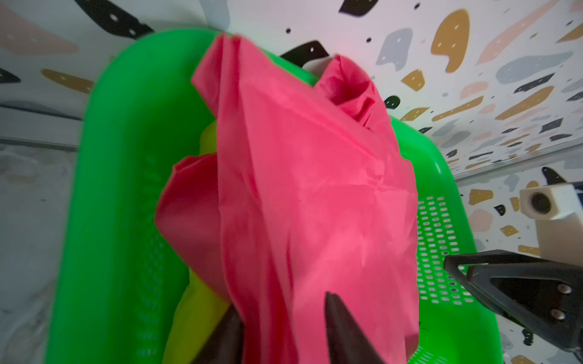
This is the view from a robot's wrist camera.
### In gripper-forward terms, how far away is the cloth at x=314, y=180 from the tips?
3.3 cm along the approach axis.

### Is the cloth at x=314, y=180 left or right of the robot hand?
The answer is right.

